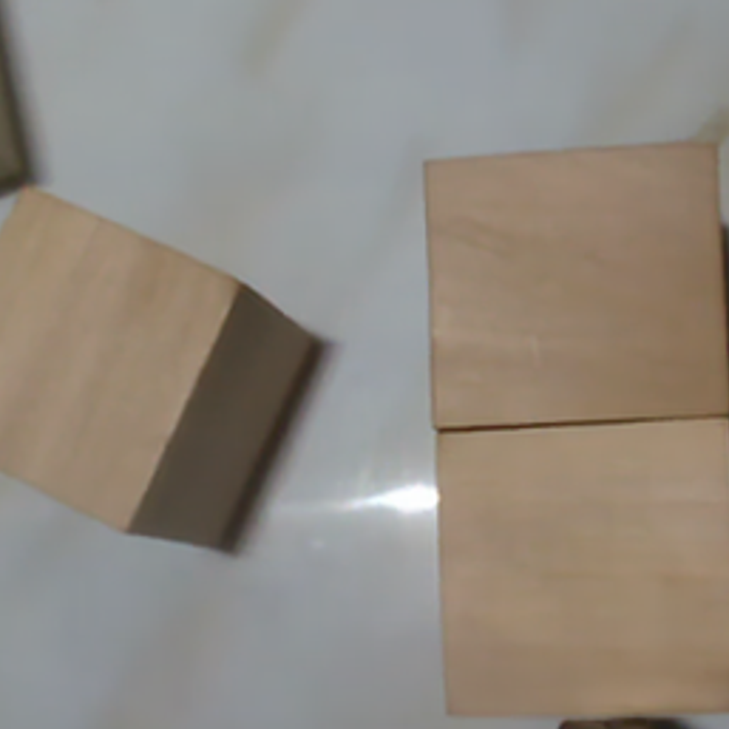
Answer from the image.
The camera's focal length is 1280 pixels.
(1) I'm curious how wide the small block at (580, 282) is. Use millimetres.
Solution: ~49 millimetres
